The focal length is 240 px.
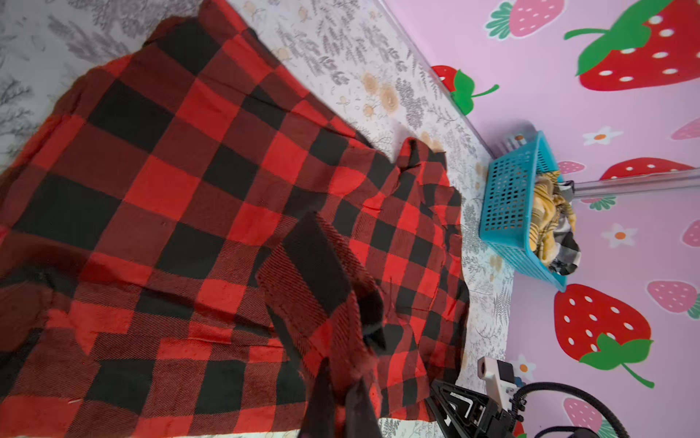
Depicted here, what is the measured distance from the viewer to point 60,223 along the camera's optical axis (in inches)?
6.59

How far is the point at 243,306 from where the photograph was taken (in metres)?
0.24

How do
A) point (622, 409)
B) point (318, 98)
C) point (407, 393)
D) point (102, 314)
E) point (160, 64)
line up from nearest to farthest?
point (102, 314), point (160, 64), point (318, 98), point (407, 393), point (622, 409)

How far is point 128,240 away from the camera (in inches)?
7.42

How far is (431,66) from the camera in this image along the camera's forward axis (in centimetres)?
47.6

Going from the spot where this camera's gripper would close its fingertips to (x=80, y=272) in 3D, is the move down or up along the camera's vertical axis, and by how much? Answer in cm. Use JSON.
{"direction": "up", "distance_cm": 2.3}

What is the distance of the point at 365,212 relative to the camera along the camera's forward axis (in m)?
0.35

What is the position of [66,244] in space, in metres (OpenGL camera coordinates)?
(-0.190, -0.009, -0.170)

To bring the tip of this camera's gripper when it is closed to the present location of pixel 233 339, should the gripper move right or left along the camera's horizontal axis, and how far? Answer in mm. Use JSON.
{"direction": "left", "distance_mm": 100}

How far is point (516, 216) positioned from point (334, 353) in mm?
542

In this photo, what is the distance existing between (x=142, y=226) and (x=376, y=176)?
0.807ft

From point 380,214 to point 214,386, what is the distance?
27.0cm

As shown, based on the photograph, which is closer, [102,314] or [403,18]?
[102,314]

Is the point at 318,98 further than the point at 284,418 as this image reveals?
Yes

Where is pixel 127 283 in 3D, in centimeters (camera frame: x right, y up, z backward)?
(-16.4, -3.9, -18.8)

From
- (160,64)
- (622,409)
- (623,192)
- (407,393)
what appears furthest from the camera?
(623,192)

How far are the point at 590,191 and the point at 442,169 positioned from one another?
0.54 metres

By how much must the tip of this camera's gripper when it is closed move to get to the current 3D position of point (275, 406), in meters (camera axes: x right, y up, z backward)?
(-0.065, -0.115, -0.151)

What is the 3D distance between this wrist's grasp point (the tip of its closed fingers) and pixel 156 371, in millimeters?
176

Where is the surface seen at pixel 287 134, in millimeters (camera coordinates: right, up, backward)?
(-60, 97, -269)

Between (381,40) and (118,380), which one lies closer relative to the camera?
(118,380)

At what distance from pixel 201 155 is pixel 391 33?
34.8cm

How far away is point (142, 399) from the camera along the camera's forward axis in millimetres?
182

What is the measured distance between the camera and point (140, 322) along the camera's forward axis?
18.6cm

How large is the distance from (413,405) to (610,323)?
0.54 metres

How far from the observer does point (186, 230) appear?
0.21 meters

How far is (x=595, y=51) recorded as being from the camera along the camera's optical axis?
15.28 inches
